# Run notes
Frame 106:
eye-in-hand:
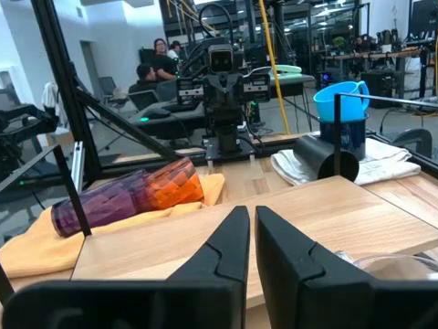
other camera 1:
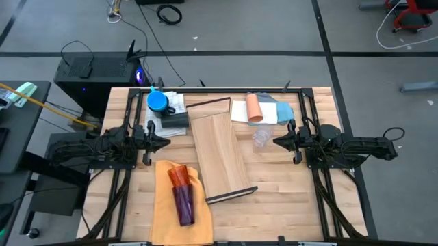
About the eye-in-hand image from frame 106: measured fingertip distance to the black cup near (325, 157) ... 43 centimeters.
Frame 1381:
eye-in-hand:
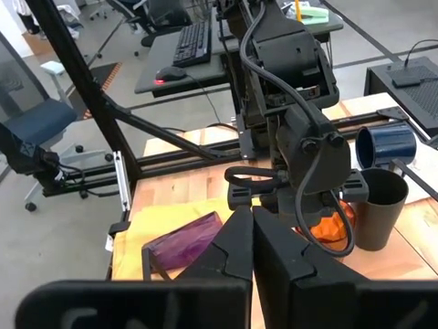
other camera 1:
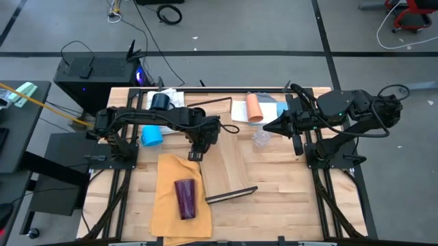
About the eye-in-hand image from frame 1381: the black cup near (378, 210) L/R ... Right.
